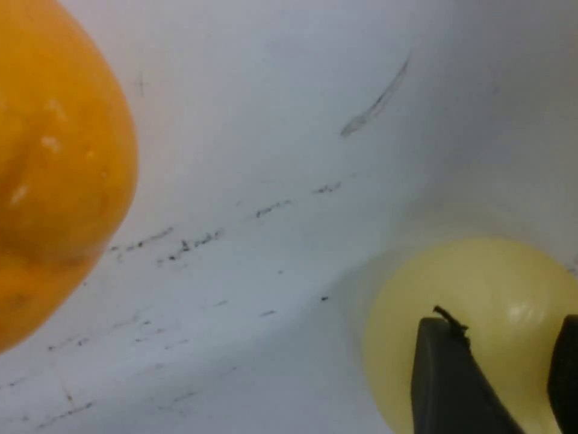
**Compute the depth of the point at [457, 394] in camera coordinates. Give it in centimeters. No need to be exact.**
Approx. 9 centimeters.

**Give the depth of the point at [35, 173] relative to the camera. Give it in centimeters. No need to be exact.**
Approx. 9 centimeters.

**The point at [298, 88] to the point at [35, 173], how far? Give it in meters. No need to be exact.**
Approx. 0.07 meters.

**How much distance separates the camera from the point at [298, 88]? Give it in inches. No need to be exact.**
Approx. 6 inches.

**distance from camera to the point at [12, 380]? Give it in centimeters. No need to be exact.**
Approx. 15 centimeters.

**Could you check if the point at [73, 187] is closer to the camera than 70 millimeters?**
No.

